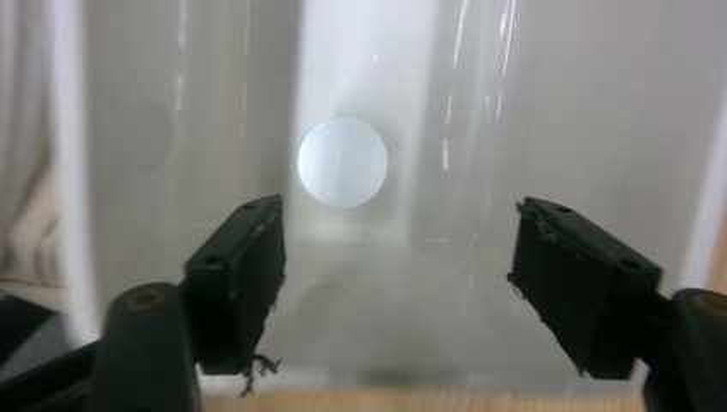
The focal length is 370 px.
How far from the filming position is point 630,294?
0.070m

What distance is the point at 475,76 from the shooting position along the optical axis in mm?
223

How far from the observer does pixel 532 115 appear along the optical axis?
0.228 metres

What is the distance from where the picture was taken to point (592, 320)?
74mm

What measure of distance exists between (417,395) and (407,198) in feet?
0.452

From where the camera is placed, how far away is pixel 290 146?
0.721 ft

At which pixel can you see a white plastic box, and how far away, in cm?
(556,110), 21.5 cm

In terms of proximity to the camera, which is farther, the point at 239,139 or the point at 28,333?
the point at 28,333

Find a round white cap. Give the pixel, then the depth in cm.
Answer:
(342, 162), 16.7 cm

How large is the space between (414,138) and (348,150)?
2.81 inches

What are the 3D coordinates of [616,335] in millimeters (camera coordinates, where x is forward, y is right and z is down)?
(73, 50, 26)

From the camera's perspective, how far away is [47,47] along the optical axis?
219 millimetres

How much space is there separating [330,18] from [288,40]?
26 mm

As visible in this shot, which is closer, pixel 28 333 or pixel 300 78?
pixel 300 78

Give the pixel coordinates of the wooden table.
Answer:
(429,402)

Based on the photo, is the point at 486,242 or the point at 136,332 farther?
the point at 486,242

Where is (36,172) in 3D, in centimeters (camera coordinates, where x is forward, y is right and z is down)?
(24.5, -21.6, -2.2)

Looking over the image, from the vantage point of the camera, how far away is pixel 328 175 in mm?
167

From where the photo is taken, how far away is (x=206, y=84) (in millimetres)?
208

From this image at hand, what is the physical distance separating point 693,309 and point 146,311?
93 millimetres
